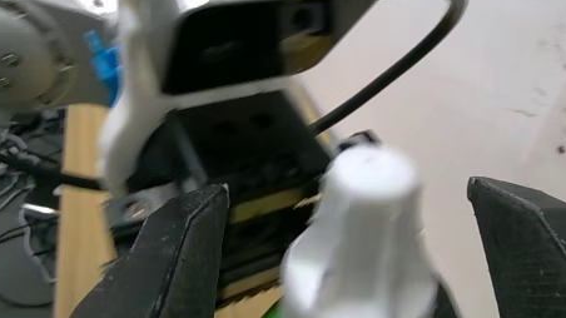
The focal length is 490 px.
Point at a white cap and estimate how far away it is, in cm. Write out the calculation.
Pixel: (357, 279)
Edges: (282, 273), (431, 273)
Apparent span = 431 - 282 = 149 px
Physical span ≈ 2.9 cm
Depth = focal length · physical span / apparent span = 490 · 2.9 / 149 = 9.5 cm
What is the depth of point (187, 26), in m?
0.088
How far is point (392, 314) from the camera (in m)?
0.089
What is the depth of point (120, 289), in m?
0.067
